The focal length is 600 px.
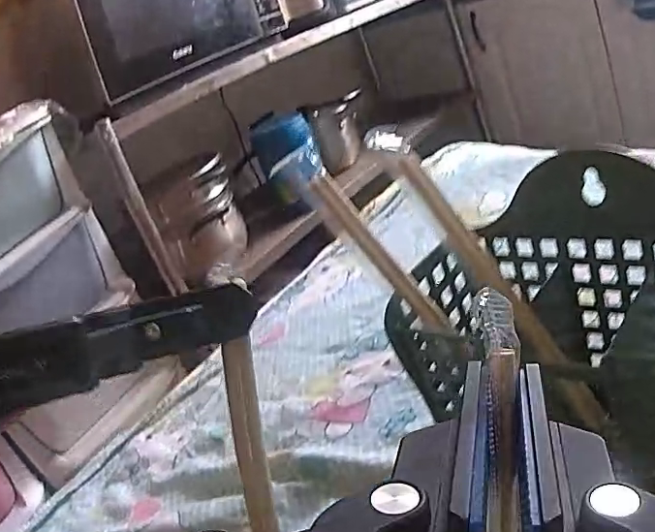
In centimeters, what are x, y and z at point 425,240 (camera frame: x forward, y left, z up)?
(59.3, -9.9, 2.5)

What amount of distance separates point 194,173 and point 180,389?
59.8cm

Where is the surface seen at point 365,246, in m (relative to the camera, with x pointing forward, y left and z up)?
(0.285, -0.018, 0.009)

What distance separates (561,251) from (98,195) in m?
0.889

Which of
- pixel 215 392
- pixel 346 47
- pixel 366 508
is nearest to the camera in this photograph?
pixel 366 508

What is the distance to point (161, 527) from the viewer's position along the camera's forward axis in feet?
1.236

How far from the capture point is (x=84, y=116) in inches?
38.11

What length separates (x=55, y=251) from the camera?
0.893 metres

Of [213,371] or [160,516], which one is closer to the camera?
[160,516]

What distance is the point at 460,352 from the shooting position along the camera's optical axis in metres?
0.265

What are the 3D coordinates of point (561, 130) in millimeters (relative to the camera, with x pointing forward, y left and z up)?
(1659, -693, 413)

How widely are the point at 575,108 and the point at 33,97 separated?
1440 mm

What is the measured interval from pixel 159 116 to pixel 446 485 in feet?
3.277

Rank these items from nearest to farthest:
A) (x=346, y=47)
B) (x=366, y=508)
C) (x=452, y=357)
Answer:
(x=366, y=508)
(x=452, y=357)
(x=346, y=47)

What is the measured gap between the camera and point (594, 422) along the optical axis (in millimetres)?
234

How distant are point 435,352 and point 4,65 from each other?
1.209 meters

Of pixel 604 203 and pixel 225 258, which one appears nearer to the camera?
pixel 604 203

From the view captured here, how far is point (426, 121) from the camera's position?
1.583 meters

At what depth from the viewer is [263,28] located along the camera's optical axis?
3.846 feet

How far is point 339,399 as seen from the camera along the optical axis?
0.427 meters

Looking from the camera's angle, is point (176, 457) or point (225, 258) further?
point (225, 258)

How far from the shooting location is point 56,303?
2.980ft

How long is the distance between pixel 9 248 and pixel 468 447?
934 mm
